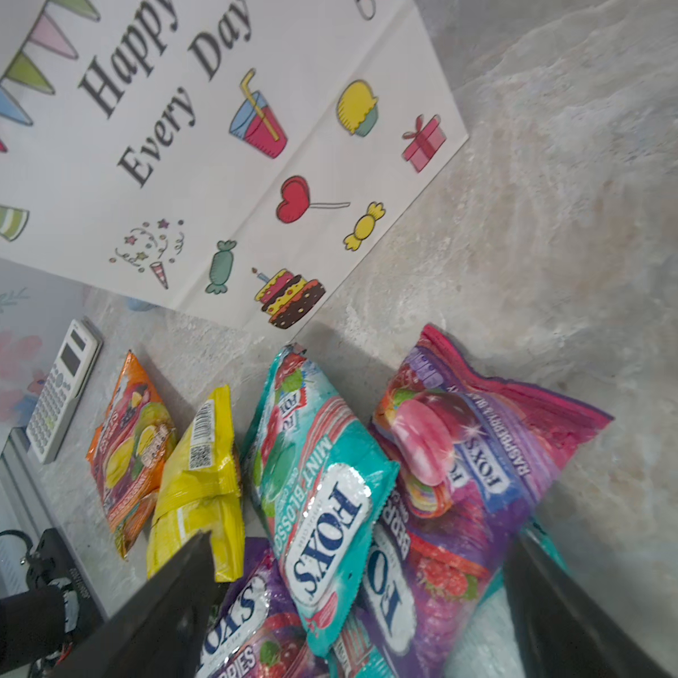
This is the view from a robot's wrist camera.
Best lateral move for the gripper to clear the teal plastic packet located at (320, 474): right.
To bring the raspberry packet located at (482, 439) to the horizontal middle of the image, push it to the left.
